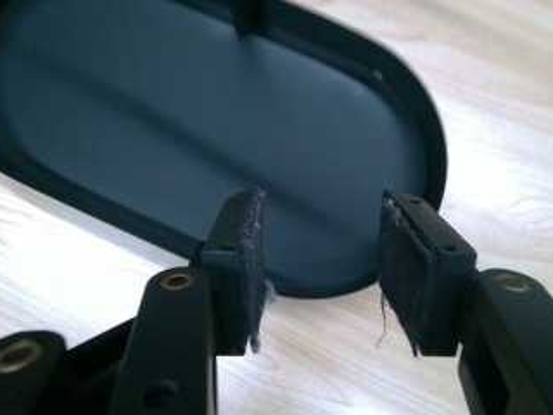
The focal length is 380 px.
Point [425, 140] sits 0.230m from the camera.
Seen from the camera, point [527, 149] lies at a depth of 0.232m.
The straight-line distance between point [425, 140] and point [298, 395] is 0.172m.
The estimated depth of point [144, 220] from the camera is 0.231m.
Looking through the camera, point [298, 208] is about 0.229m away.
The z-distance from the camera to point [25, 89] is 0.242m.
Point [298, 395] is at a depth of 0.221m.
